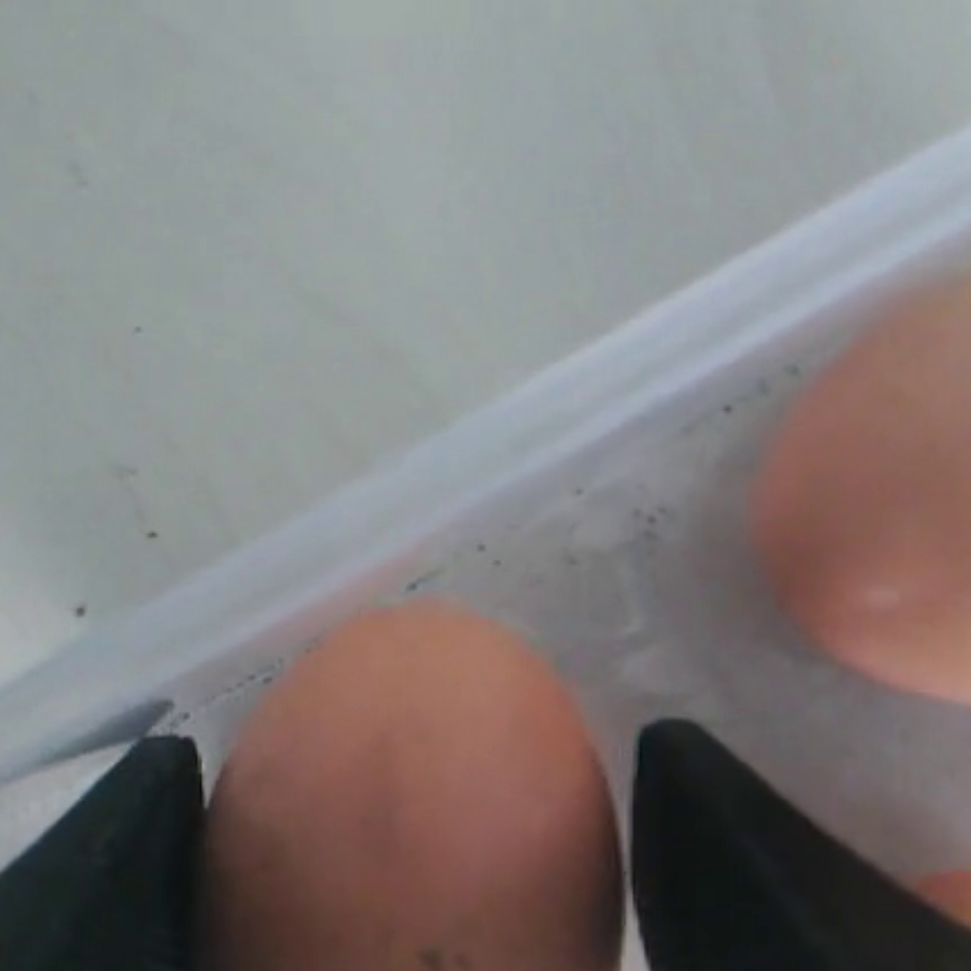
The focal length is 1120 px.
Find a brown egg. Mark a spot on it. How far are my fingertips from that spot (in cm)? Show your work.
Where the fingertips would meet: pixel (416, 815), depth ≈ 12.0 cm
Brown egg: pixel (414, 897), depth ≈ 9.5 cm
Ahead = object depth - fingertip depth = 9.5 - 12.0 = -2.5 cm
Right of the fingertips ≈ -0.1 cm
Down from the fingertips ≈ 0.0 cm
Distance = √(ahead² + right² + down²) = √((-2.5)² + (-0.1)² + 0.0²) = 2.5 cm
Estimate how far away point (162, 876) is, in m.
0.101
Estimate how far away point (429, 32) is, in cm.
14.6
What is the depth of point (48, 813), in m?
0.145
